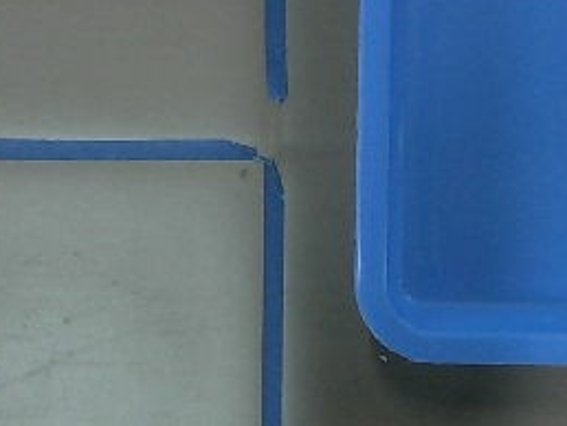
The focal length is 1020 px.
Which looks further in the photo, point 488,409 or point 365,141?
point 488,409

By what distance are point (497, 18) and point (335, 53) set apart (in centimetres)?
7.9

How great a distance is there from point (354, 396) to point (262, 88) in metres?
0.158

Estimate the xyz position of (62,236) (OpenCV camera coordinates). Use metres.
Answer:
(-0.109, 0.011, 0.498)

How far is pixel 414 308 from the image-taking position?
0.492 metres

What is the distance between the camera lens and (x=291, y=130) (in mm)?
497

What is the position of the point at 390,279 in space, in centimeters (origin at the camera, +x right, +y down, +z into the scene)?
(5.1, 3.2, 48.3)

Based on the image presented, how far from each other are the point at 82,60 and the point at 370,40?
0.462ft

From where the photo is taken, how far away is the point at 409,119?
495mm

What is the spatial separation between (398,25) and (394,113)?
42mm

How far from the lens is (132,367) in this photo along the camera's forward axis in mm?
500

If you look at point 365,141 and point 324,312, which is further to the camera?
point 324,312

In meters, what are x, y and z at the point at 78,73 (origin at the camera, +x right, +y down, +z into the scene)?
(-0.100, -0.068, 0.496)

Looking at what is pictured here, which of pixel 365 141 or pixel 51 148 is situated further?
pixel 51 148

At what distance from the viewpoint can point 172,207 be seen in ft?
1.633

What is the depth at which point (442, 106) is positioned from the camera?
0.495 m

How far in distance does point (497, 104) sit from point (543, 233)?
0.067 metres

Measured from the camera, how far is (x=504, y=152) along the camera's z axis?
496 mm

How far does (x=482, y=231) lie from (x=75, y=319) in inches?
8.04

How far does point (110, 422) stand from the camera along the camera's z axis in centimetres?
50.1

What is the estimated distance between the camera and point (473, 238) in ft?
1.630
